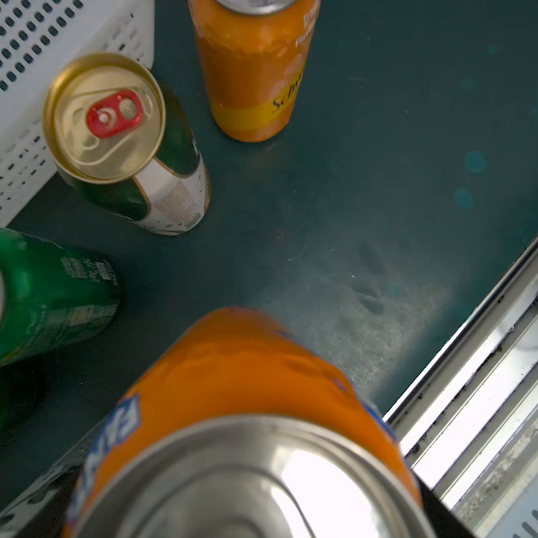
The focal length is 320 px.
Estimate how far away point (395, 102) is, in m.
0.250
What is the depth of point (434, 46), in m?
0.251
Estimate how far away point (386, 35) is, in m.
0.252
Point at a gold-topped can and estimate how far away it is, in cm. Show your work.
Location: (117, 127)
Edges: (60, 175), (187, 121)
Apparent size = sqrt((187 - 60)^2 + (175 - 121)^2) = 138 px
True size: about 6.1 cm
Depth = focal length * true size / apparent size = 320 * 6.1 / 138 = 14.1 cm
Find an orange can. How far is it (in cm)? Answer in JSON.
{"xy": [254, 36], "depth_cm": 14.0}
